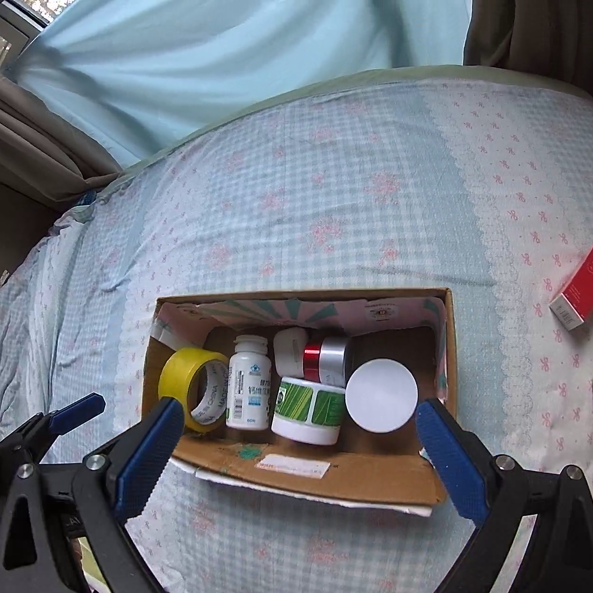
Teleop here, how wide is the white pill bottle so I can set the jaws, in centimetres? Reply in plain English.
4.8 centimetres wide.

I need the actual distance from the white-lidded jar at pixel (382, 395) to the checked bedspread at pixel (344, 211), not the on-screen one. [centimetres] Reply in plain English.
Around 24.2 centimetres, point to point.

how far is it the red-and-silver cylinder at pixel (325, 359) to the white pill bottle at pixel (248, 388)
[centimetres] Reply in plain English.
About 9.2 centimetres.

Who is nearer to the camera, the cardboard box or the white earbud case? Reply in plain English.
Looks like the cardboard box.

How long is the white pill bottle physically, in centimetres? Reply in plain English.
It's about 10.7 centimetres long.

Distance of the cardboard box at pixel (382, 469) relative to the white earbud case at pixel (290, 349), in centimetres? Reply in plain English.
About 16.5 centimetres.

